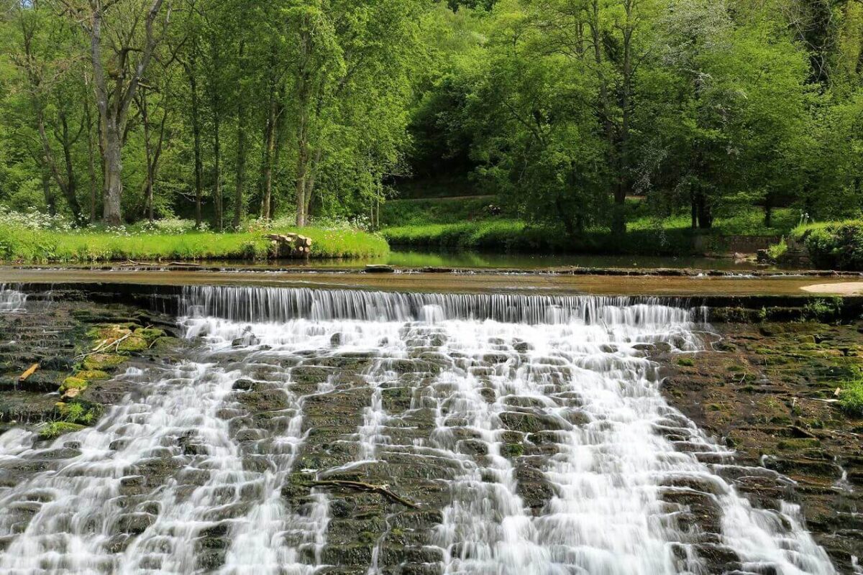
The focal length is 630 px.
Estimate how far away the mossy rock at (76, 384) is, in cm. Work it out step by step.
Opposite edges: (60, 385), (88, 383)
Actual size ≈ 36.1 cm
Size in pixels = sqrt((88 - 60)^2 + (385 - 383)^2) = 28 px
Distance = focal length * actual size / size in pixels = 630 * 36.1 / 28 = 812.2 cm
